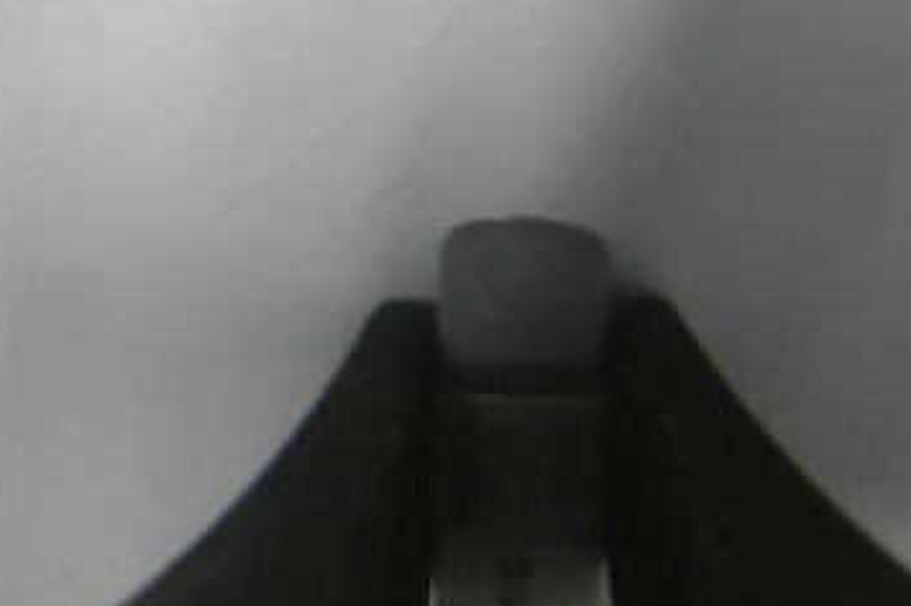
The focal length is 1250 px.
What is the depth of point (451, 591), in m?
0.11
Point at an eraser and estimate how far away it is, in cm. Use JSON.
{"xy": [523, 279], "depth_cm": 10.9}
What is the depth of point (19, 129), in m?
0.10
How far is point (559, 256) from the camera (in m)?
0.11
